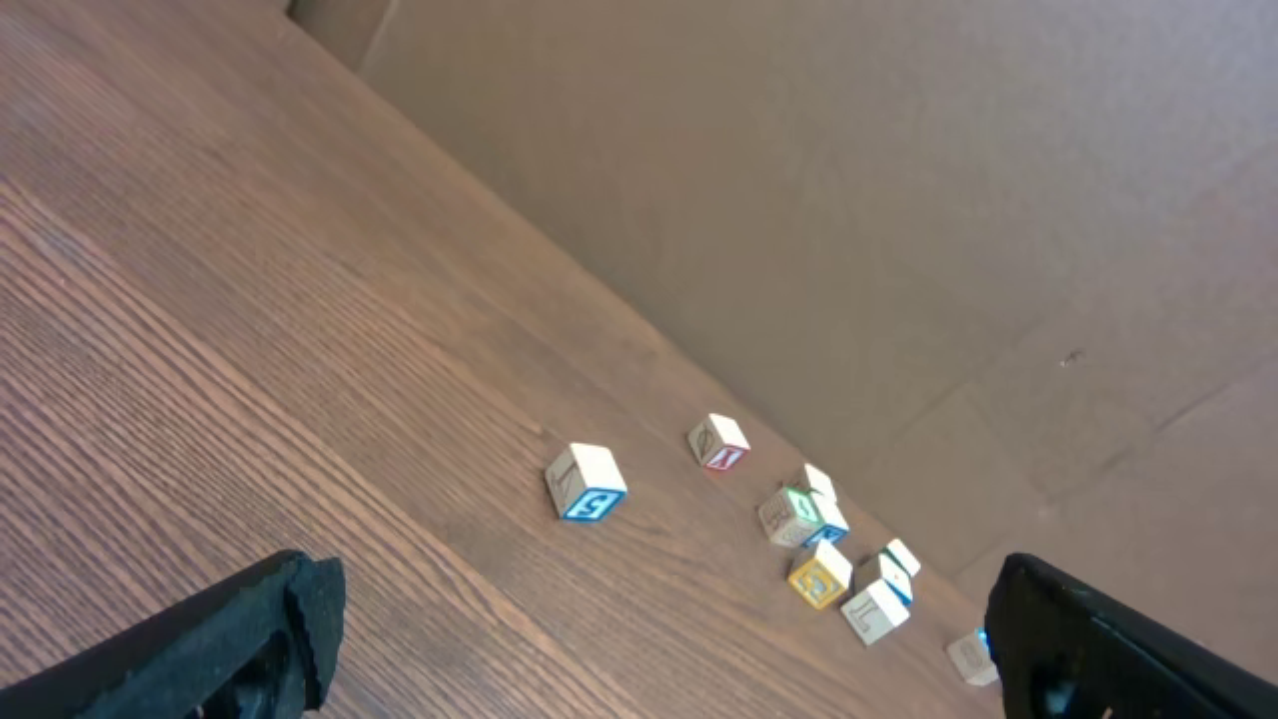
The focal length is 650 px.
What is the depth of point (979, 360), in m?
0.58
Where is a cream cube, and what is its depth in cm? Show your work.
Location: (584, 476)
Endpoints: (569, 446), (600, 518)
Span in pixels = √((600 - 569)² + (518 - 446)²) = 78 px
Real span ≈ 4.4 cm
Depth = focal length × real span / span in pixels = 650 × 4.4 / 78 = 36.7 cm
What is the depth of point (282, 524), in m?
0.25
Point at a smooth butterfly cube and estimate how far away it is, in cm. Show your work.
Location: (823, 568)
Endpoints: (801, 554), (840, 594)
Span in pixels = √((840 - 801)² + (594 - 554)²) = 56 px
Real span ≈ 3.7 cm
Depth = focal length × real span / span in pixels = 650 × 3.7 / 56 = 42.9 cm
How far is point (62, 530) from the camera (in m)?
0.21
